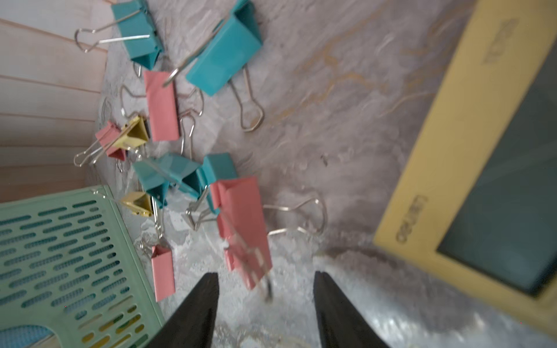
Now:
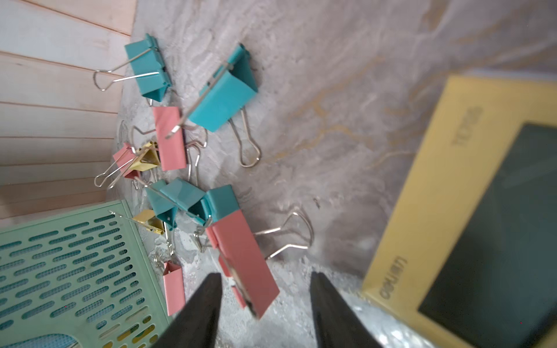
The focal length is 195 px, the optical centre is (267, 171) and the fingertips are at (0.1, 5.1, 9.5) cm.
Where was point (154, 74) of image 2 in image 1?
[144, 37]
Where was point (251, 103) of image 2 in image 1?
[254, 60]
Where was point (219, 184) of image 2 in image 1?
[216, 152]
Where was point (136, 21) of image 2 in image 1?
out of view
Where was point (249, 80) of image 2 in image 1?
[255, 30]
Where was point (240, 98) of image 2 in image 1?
[243, 51]
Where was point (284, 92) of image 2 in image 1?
[291, 45]
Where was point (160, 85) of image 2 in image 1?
[151, 50]
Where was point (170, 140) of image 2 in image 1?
[162, 108]
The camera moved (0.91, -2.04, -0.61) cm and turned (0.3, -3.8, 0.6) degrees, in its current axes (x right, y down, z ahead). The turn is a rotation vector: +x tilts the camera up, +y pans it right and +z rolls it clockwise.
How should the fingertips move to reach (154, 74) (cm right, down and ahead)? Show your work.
Same point in image 1: (144, 37)
Lens distortion: small
Corrected for the turn = (144, 37) rotated by (-0.3, 3.8, -0.6) degrees = (160, 45)
Shift in y = 45 - 74 = -29 px
Pixels from centre = 45 - 171 = -126 px
Depth = (focal length * move down - pixels from centre * move ahead) / shift = (195 * (-2.04) - (-126) * (-0.61)) / (-29) = (-397.8 - 76.86) / (-29) = -474.66 / (-29) = 16.4 cm
Right of the camera: about -9.5 cm
Down from the camera: about -7.6 cm
Offset = (right, down, depth) - fingertips = (-9.5, -7.6, 16.4) - (0.1, 5.1, 9.5) = (-9.6, -12.7, 6.9) cm
Would the fingertips close on that exact spot? no
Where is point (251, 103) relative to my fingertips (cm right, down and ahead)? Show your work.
Same point in image 1: (254, 60)
Lens distortion: small
Corrected for the turn = (254, 60) rotated by (-0.3, 3.8, -0.6) degrees = (266, 62)
Shift in y = 62 - 103 = -41 px
Pixels from centre = 62 - 171 = -109 px
Depth = (focal length * move down - pixels from centre * move ahead) / shift = (195 * (-2.04) - (-109) * (-0.61)) / (-41) = (-397.8 - 66.49) / (-41) = -464.29 / (-41) = 11.3 cm
Right of the camera: about -1.0 cm
Down from the camera: about -3.7 cm
Offset = (right, down, depth) - fingertips = (-1.0, -3.7, 11.3) - (0.1, 5.1, 9.5) = (-1.1, -8.8, 1.8) cm
Would the fingertips close on that exact spot? no
